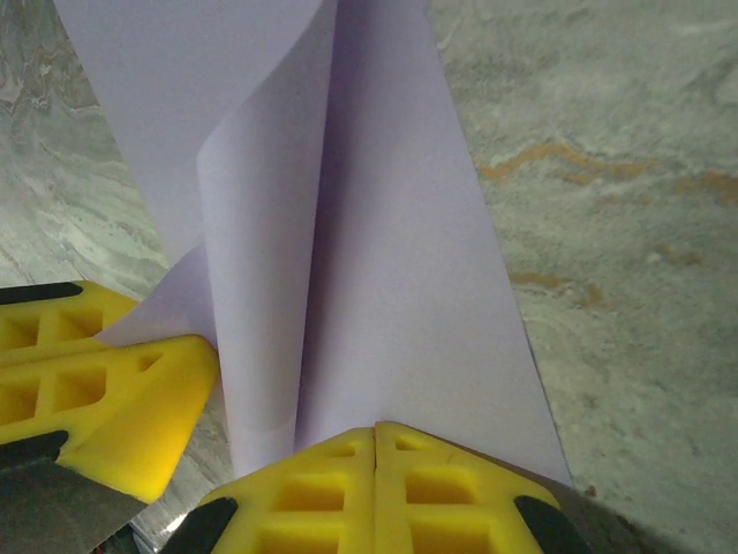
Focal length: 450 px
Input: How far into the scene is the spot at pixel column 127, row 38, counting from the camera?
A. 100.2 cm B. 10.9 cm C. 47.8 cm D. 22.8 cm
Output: B
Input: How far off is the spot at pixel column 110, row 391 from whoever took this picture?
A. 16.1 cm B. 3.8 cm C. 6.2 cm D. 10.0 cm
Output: D
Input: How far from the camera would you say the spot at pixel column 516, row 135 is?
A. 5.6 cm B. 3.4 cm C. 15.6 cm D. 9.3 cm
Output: A
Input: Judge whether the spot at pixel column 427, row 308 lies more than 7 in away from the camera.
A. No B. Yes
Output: A
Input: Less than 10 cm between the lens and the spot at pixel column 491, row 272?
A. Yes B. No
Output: A
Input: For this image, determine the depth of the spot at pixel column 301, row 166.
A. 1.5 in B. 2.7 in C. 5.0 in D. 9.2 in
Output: B
